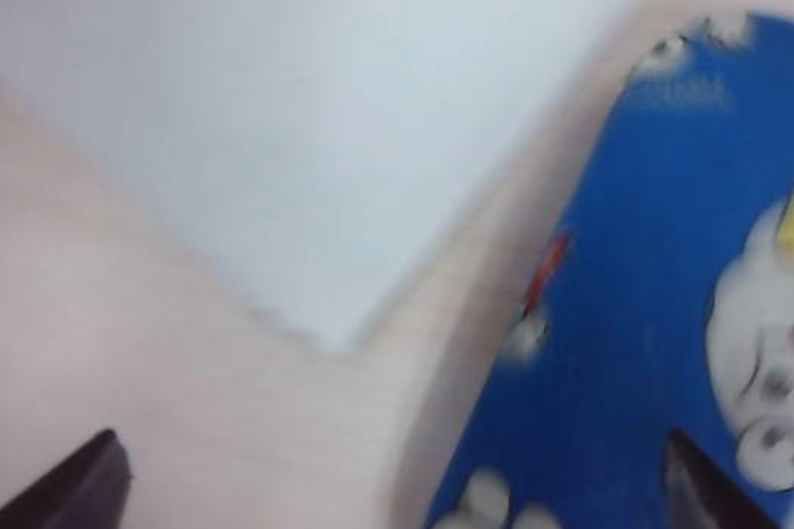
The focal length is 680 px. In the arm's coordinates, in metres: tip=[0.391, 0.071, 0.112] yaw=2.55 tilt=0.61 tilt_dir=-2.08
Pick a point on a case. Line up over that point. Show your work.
Case: pixel (687, 306)
Going straight down, the gripper lands at: (441, 332)
Error right in the image: about 0.051 m
Error up in the image: about 0.014 m
Image right, in the arm's axes = (cos(yaw), sin(yaw)) = (cos(2.55), sin(2.55)) = (-0.830, 0.558)
Image up, in the arm's axes = (-sin(yaw), cos(yaw)) = (-0.558, -0.830)
Move = error right * image right + error up * image up = 0.051 * (-0.830, 0.558) + 0.014 * (-0.558, -0.830) = (-0.050, 0.017) m
Goal = tip + move = (0.391, 0.071) + (-0.050, 0.017) = (0.341, 0.088) m
Length of the move = sqrt((-0.050)^2 + 0.017^2) = 0.053 m
Lined up before the move (within 0.02 m)? 0.053 >= 0.02, so no
